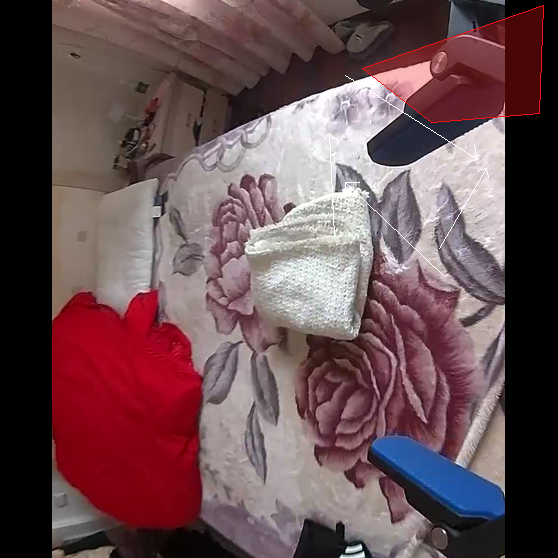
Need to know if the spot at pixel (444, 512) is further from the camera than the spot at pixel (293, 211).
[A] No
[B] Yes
A
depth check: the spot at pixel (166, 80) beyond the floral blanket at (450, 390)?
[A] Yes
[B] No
A
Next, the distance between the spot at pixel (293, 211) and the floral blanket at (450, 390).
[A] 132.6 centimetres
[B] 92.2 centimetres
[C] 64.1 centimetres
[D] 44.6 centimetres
D
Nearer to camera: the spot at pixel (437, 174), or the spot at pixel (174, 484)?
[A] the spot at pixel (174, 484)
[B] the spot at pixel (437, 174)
B
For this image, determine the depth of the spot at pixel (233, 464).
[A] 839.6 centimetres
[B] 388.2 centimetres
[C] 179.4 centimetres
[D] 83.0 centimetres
D
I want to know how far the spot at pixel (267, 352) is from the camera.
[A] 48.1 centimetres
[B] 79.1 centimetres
B
